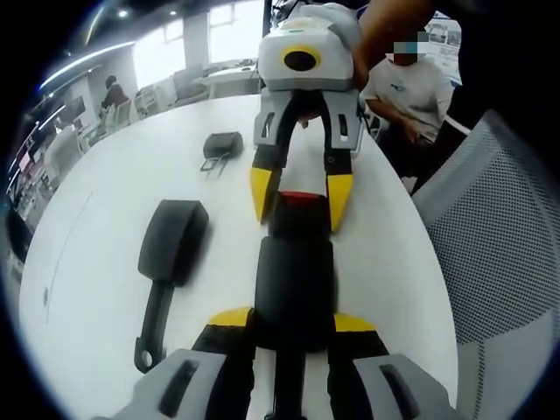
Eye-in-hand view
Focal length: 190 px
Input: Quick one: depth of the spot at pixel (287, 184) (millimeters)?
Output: Looks like 202 millimeters.
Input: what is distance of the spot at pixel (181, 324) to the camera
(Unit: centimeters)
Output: 10.9 centimeters or so.
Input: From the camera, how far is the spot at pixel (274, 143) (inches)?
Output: The spot at pixel (274, 143) sits about 6.2 inches away.
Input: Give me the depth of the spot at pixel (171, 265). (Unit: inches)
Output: Close to 4.6 inches.
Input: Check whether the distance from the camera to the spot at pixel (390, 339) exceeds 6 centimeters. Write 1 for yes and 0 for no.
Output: 1
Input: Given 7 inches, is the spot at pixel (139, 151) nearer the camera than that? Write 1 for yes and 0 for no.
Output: 0
